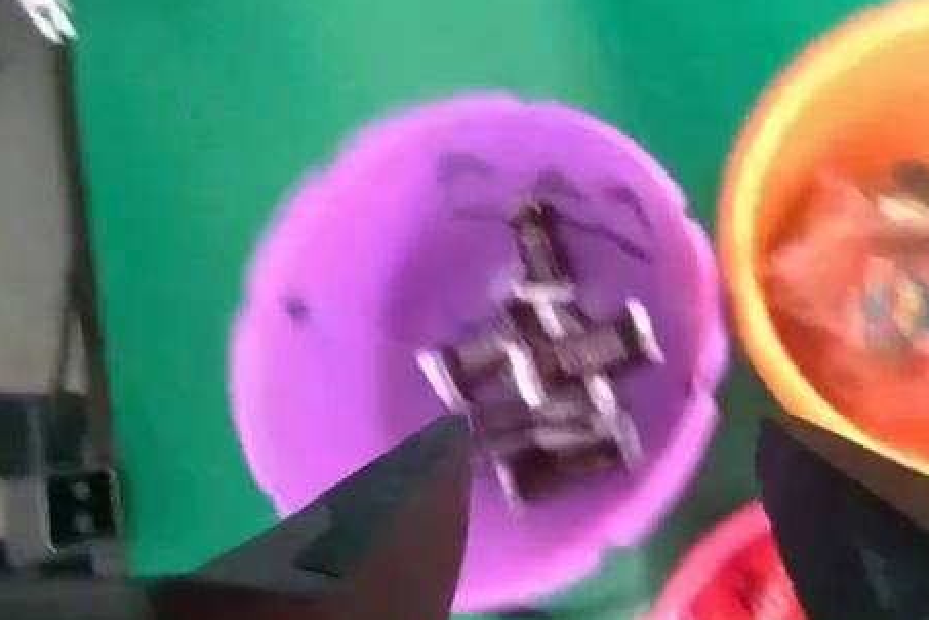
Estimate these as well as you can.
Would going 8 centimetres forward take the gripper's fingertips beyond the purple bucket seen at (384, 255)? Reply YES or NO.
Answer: NO
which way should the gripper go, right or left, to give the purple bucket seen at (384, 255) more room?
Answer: right
